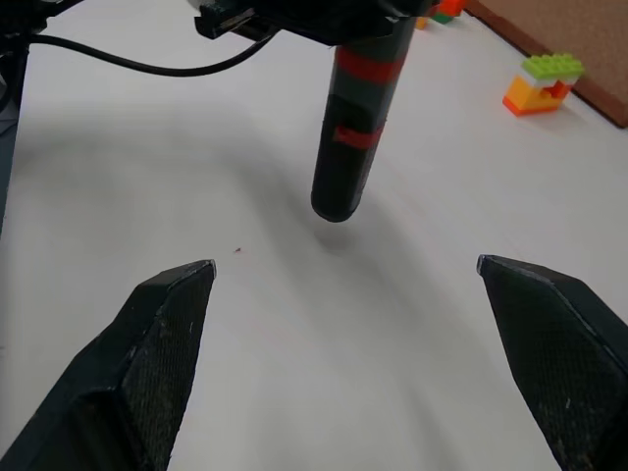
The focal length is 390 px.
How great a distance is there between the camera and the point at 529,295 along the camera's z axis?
8.1 cm

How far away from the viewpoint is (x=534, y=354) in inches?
3.11

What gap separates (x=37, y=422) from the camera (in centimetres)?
5.4

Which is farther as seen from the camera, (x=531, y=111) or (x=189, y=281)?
(x=531, y=111)

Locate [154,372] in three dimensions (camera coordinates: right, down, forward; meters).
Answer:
(-0.027, 0.024, 0.067)

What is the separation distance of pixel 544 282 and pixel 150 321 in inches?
2.90

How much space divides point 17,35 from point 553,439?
37.9 cm

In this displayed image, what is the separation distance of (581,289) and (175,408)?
81 millimetres

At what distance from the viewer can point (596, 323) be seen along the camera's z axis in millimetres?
65

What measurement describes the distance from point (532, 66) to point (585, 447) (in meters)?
0.50

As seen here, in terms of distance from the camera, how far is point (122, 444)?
61 millimetres

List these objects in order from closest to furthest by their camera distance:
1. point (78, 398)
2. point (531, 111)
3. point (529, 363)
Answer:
point (78, 398), point (529, 363), point (531, 111)

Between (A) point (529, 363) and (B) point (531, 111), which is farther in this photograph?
(B) point (531, 111)

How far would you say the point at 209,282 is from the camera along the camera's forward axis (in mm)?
100

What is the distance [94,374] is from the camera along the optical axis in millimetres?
57

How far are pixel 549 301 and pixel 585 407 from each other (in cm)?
1.9

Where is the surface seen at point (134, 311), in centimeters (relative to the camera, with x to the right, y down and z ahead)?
(-3.1, 1.4, 6.9)

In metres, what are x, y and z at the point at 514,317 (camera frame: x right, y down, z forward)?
(0.046, 0.018, 0.087)

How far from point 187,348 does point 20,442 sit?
3.4 cm

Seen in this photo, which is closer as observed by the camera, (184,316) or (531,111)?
(184,316)

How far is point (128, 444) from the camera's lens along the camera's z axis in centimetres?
6.1

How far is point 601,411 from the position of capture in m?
0.06

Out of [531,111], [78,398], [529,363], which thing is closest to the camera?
[78,398]
